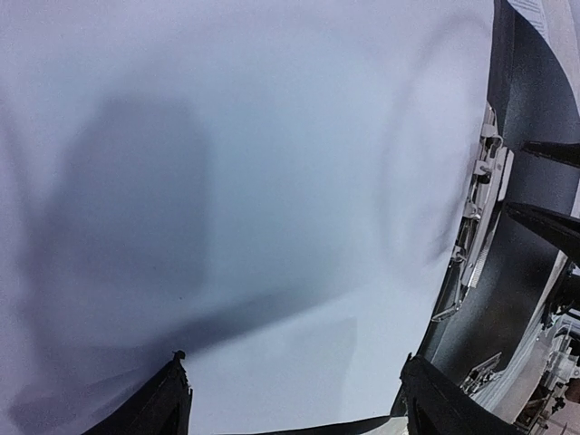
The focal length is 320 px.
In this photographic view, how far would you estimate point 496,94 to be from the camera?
0.148 m

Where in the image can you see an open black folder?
(521, 281)

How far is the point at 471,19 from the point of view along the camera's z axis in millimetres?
128

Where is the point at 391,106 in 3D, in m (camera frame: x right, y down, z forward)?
(0.039, -0.043, 0.115)

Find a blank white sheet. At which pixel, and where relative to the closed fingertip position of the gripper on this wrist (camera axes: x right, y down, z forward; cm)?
(254, 181), offset (-1.2, -6.2, 0.0)

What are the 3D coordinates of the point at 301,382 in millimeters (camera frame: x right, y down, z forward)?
(4, 70, 124)

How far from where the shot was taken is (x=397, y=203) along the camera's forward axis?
127 mm

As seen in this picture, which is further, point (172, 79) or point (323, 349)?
point (323, 349)

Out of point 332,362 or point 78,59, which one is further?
point 332,362

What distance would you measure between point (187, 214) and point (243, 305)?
0.036 meters

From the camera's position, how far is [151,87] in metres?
0.073

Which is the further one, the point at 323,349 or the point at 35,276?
the point at 323,349

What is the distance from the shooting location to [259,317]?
106 mm

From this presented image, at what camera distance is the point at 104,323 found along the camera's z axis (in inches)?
3.11

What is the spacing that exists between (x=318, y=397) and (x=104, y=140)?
13.4 centimetres

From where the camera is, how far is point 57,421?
7.4 cm

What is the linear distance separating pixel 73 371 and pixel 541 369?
1011 mm

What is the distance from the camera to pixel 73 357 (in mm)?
75

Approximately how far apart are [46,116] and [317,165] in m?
0.082
